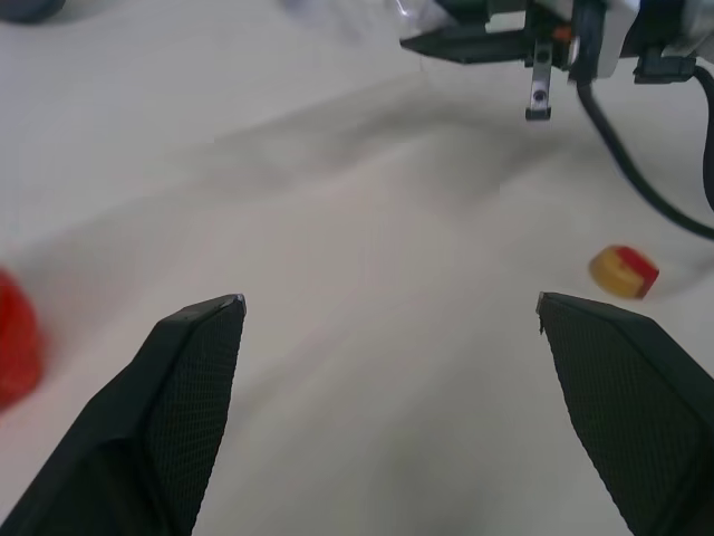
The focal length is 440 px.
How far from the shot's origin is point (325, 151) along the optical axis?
28.6 cm

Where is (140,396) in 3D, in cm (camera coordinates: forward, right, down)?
(6.1, -3.0, 1.8)

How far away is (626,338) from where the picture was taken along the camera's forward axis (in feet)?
0.237

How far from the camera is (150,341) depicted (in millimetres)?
72

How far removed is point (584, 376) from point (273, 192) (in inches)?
8.08

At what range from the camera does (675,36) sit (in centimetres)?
20.8

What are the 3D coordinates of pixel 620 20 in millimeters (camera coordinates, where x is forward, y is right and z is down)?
(185, 113, -107)

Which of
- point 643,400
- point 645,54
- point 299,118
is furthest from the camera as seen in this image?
point 299,118

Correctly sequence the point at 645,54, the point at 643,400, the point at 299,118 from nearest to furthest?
the point at 643,400 → the point at 645,54 → the point at 299,118

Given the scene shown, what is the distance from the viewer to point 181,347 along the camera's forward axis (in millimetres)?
69

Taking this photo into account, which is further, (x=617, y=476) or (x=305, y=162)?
(x=305, y=162)

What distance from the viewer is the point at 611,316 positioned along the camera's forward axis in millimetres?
78

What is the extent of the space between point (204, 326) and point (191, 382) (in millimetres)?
11

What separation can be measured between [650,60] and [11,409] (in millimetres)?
319

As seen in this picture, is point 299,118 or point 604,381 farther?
point 299,118

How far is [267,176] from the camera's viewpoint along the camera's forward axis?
263 millimetres

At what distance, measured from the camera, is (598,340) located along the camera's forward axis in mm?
79

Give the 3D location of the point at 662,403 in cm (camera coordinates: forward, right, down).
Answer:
(6.4, 4.5, 2.0)

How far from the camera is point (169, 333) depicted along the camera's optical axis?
0.240ft

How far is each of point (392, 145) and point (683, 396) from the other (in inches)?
10.15

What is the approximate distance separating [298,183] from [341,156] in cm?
3.9

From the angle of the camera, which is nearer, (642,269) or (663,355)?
(663,355)

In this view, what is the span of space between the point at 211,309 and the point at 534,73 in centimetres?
21.5
